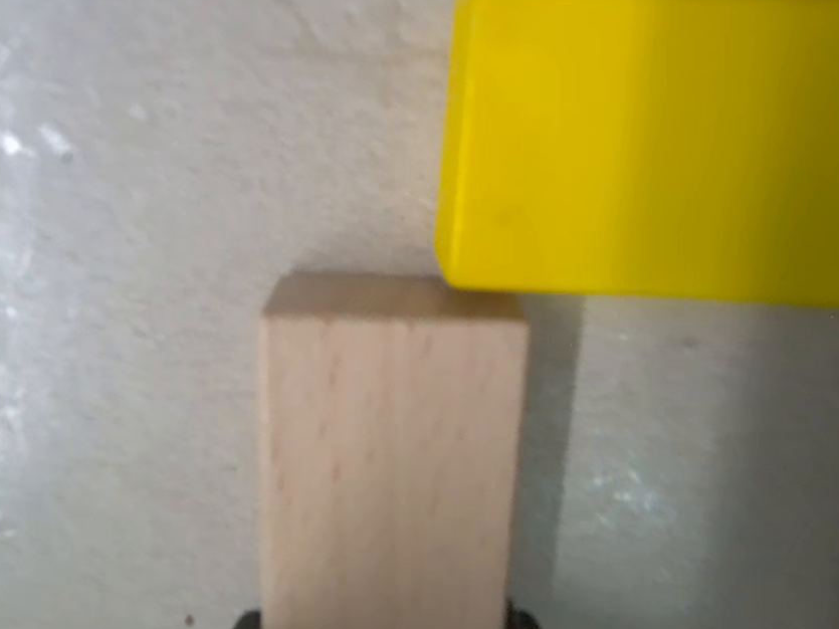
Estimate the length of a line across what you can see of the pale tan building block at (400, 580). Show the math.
Actual size ≈ 2.9 cm
Edge pixels: (260, 580), (506, 580)
Apparent size = 506 − 260 = 246 px
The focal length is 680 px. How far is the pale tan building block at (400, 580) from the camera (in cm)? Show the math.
Distance from the camera = focal length × actual size ÷ apparent size = 680 × 2.9 ÷ 246 = 8.0 cm
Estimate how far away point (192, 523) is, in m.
0.095
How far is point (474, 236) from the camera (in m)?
0.072
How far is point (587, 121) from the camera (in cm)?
6.9
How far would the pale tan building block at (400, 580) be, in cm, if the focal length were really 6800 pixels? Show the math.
Distance from the camera = focal length × actual size ÷ apparent size = 6800 × 2.9 ÷ 246 = 80.2 cm
